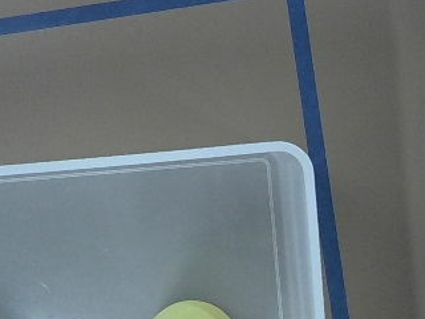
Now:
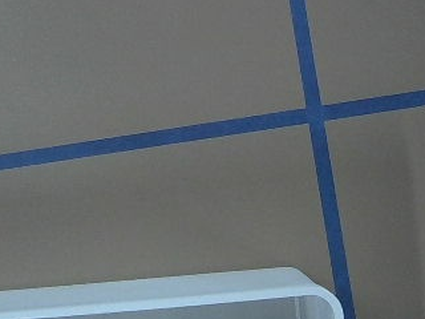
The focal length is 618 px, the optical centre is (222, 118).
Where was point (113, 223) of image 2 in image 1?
[73, 100]
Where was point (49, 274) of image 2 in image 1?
[5, 154]
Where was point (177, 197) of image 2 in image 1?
[141, 72]
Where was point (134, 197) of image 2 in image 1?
[95, 72]
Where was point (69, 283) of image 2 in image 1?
[26, 164]
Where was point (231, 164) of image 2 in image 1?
[201, 36]
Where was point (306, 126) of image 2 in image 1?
out of view
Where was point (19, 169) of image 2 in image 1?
out of view
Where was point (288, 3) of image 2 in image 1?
out of view
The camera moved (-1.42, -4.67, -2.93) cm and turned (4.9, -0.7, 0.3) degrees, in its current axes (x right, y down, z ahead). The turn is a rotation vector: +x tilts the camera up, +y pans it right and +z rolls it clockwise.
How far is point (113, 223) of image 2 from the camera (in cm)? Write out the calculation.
In image 1: (73, 100)
Lens distortion: small
With the camera's turn undone = (73, 100) rotated by (-4.9, 0.7, -0.3) degrees = (81, 154)
Parallax in y = 154 − 223 = -69 px
Pixels from centre = 154 − 118 = 36 px
Depth = (focal length × move down − pixels from centre × move ahead) ÷ parallax = (618 × (-4.67) − 36 × (-2.93)) ÷ (-69) = (-2886.06 − (-105.48)) ÷ (-69) = -2780.58 ÷ (-69) = 40.3 cm
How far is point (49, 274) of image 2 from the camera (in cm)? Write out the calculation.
In image 1: (5, 154)
Lens distortion: small
With the camera's turn undone = (5, 154) rotated by (-4.9, 0.7, -0.3) degrees = (12, 208)
Parallax in y = 208 − 274 = -66 px
Pixels from centre = 208 − 118 = 90 px
Depth = (focal length × move down − pixels from centre × move ahead) ÷ parallax = (618 × (-4.67) − 90 × (-2.93)) ÷ (-66) = (-2886.06 − (-263.7)) ÷ (-66) = -2622.36 ÷ (-66) = 39.7 cm
